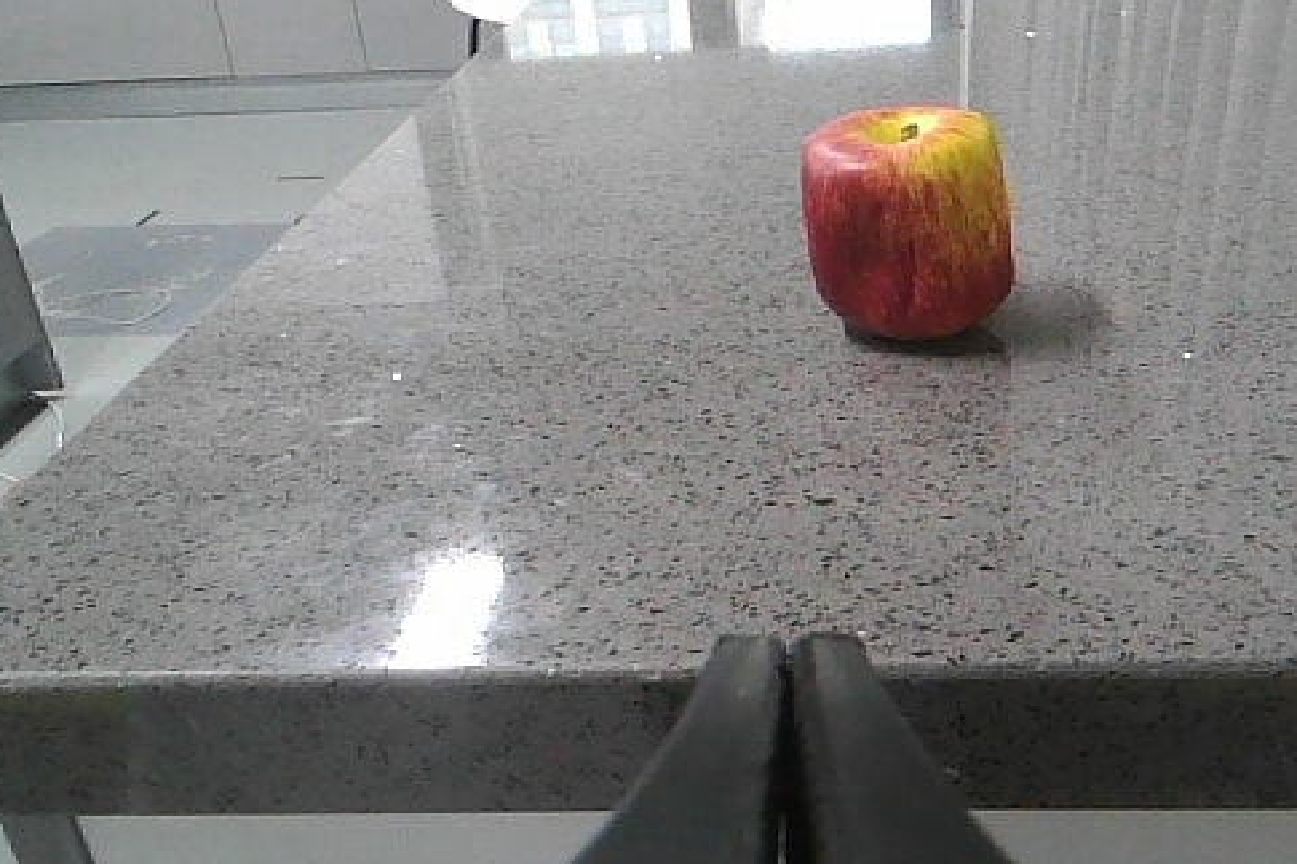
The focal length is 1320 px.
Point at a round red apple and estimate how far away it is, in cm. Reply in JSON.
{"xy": [905, 226], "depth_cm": 38.6}
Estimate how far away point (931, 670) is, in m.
0.277
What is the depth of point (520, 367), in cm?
41.3
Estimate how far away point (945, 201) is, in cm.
38.3
